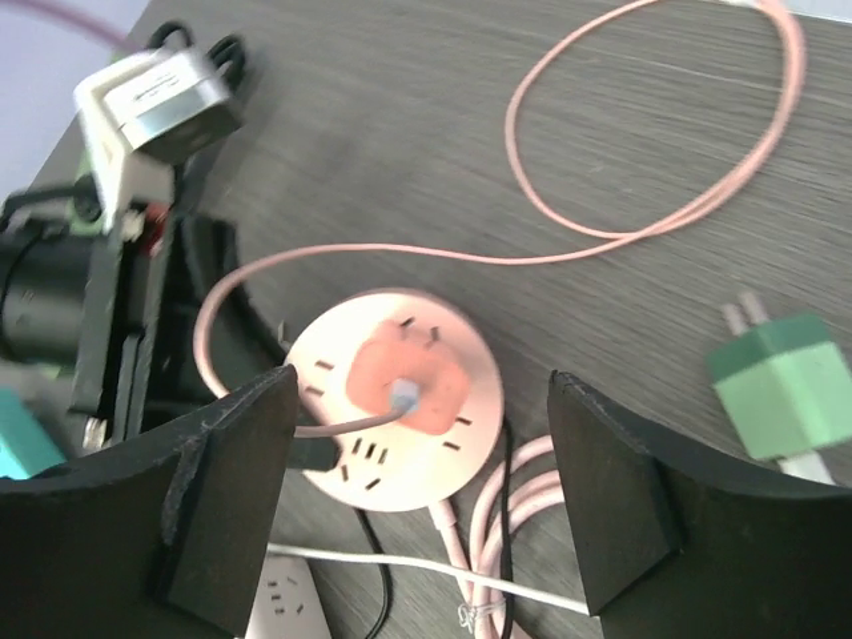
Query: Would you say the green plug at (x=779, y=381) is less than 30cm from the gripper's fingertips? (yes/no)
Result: Yes
